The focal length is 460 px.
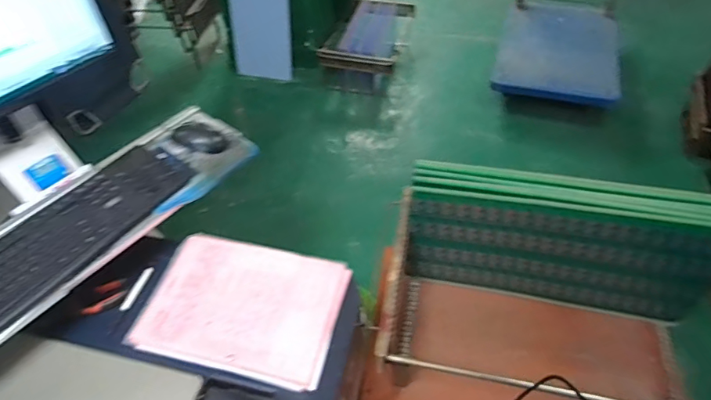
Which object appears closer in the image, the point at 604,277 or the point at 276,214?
the point at 604,277

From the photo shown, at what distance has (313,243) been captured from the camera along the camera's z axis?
2.00 meters

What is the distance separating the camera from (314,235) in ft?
6.62

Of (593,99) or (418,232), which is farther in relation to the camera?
(593,99)

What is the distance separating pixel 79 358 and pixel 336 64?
2121 millimetres

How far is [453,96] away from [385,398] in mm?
1857

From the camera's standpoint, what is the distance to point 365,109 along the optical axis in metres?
2.59

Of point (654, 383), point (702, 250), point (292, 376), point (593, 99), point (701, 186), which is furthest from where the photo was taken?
point (593, 99)

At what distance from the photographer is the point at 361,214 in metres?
2.04

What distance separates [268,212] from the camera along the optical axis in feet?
6.87

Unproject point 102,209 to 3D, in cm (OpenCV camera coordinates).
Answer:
(-42.6, 1.6, 76.5)

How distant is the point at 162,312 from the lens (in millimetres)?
761

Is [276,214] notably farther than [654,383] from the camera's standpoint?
Yes

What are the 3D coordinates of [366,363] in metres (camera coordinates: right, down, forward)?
(0.022, 0.358, 1.008)

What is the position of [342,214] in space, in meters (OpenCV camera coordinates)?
(-0.060, 0.067, 2.055)

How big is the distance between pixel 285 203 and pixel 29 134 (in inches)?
53.43

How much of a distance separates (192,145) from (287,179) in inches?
51.08

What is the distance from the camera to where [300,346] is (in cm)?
71.1

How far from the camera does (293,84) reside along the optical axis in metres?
2.72

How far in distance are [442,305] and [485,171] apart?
0.38 meters

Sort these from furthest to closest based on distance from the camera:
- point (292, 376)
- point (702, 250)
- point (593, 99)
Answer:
point (593, 99) > point (702, 250) > point (292, 376)

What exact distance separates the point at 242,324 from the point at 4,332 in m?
0.34

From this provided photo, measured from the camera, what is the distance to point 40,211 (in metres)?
0.76
